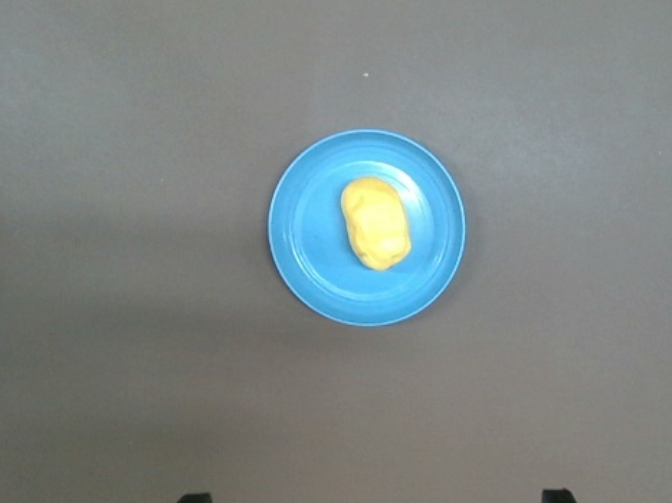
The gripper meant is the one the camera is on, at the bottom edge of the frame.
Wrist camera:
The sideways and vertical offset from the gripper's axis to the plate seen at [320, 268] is 3.3 inches to the left and 1.7 inches up.
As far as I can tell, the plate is 22.7 inches from the camera.
